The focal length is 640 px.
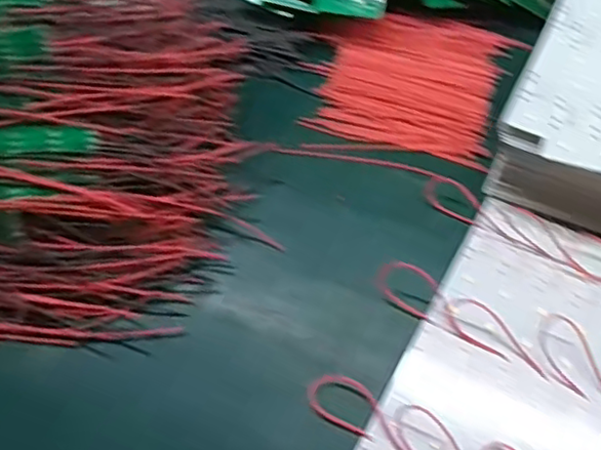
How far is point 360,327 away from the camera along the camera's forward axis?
377mm

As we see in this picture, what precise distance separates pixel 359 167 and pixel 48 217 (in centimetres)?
18.4

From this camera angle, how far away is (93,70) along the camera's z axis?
0.414m

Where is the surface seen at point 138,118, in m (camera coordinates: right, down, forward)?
(-0.097, -0.068, 0.424)

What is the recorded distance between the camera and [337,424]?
349 millimetres

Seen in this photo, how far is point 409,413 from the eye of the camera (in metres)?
0.333

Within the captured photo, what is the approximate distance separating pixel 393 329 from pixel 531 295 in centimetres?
8.3

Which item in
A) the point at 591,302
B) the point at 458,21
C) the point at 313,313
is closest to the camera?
the point at 591,302

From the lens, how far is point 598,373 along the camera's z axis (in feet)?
1.079

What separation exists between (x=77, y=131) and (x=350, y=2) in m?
0.199

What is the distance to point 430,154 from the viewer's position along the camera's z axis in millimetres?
423

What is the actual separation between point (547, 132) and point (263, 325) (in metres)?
0.198

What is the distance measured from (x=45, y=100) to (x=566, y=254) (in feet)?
1.054

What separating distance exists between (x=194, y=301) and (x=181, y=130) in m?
0.109

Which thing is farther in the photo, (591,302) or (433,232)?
(433,232)

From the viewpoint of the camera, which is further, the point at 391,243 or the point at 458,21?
the point at 458,21

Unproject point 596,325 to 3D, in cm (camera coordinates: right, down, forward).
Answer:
(16.6, 5.7, 34.3)

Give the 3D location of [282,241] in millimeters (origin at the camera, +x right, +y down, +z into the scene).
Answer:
(-9, 9, 415)

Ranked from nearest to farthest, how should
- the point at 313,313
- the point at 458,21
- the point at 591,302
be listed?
the point at 591,302, the point at 313,313, the point at 458,21

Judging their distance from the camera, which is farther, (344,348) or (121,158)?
(121,158)

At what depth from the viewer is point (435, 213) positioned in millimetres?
399

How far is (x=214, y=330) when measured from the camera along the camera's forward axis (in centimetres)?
39.5

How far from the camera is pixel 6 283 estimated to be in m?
0.408
